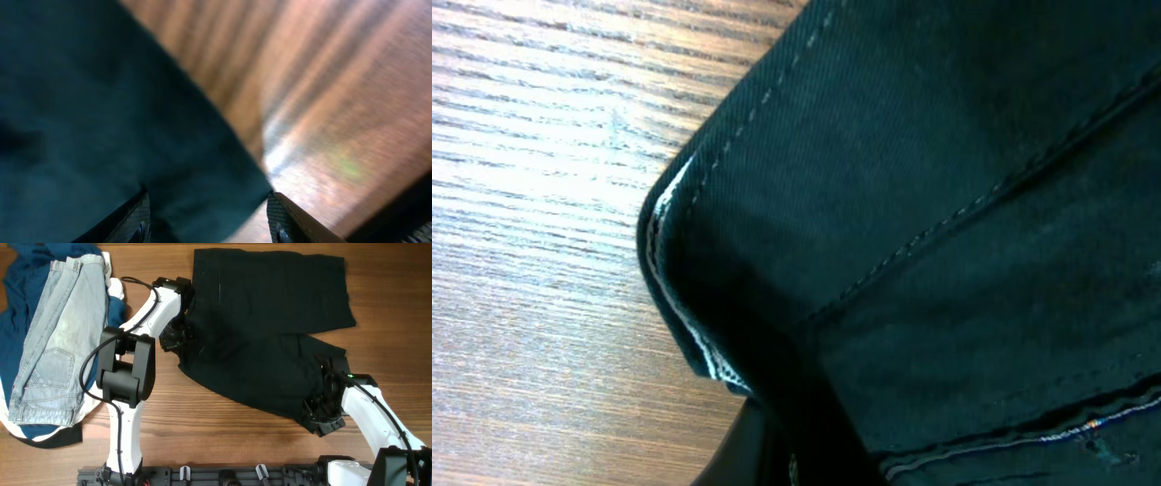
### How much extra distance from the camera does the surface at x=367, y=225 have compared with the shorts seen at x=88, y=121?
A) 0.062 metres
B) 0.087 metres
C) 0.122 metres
A

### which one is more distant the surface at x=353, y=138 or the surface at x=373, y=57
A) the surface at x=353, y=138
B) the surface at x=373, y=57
A

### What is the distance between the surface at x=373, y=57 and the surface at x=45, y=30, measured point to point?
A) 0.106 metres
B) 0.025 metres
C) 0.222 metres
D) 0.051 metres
A

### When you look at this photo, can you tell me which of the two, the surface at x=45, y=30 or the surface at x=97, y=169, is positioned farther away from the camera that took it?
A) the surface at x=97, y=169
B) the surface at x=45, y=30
A

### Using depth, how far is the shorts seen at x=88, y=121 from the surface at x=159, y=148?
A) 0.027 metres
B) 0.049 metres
A

